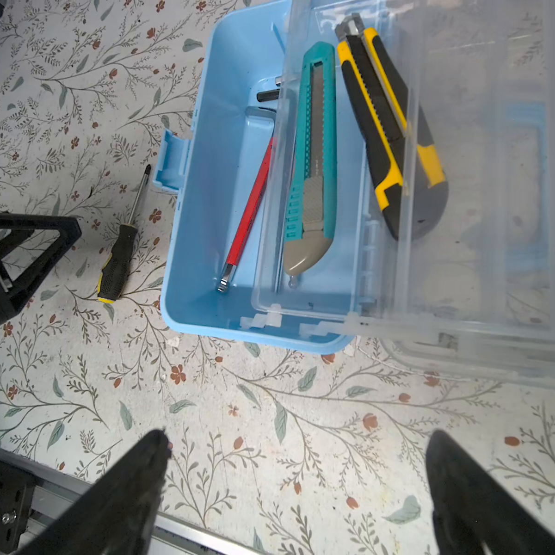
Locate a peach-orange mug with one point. not in view
